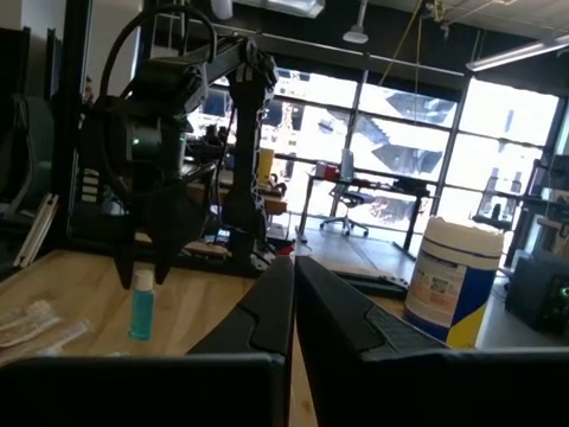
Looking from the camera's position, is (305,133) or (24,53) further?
(305,133)

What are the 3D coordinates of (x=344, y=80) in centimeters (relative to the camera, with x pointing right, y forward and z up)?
(68.2, 445.3, 153.0)

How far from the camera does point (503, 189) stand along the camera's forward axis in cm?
454.7

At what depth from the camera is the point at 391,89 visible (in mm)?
4500

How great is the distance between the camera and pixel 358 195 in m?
4.456

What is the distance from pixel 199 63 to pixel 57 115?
0.372 metres

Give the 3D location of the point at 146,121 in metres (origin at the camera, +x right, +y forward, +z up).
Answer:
(-0.145, 0.396, 0.096)

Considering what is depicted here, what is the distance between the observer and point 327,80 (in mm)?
4451

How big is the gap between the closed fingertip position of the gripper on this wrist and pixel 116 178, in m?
0.348

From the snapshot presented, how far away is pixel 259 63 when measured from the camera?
25.19 inches

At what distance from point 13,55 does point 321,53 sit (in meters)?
3.018

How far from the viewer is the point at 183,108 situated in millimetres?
430

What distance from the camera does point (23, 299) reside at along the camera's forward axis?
512 millimetres

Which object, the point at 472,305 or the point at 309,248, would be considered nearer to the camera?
the point at 472,305

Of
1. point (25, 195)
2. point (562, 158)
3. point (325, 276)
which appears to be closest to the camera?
point (325, 276)

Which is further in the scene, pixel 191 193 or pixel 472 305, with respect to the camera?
pixel 472 305

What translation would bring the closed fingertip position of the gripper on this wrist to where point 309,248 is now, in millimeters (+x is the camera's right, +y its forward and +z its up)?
(226, 3491, -304)

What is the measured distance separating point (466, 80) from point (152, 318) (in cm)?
482.7

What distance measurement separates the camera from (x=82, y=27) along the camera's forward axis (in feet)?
2.095

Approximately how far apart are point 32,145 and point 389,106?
3.669 m

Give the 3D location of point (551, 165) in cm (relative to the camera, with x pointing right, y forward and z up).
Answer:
(251.3, 374.5, 45.3)

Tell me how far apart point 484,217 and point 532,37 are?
2.001 metres

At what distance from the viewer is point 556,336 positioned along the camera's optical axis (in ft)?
9.588

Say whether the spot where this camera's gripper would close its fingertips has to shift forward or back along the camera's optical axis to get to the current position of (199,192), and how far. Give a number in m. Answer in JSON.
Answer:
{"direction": "forward", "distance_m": 0.342}

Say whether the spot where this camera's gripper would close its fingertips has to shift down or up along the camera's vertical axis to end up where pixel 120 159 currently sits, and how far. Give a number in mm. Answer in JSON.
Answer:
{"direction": "up", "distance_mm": 73}

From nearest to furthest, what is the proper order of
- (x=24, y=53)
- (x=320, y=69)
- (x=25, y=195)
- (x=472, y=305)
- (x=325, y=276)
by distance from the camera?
(x=325, y=276) → (x=472, y=305) → (x=25, y=195) → (x=24, y=53) → (x=320, y=69)

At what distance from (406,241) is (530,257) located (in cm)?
142.9
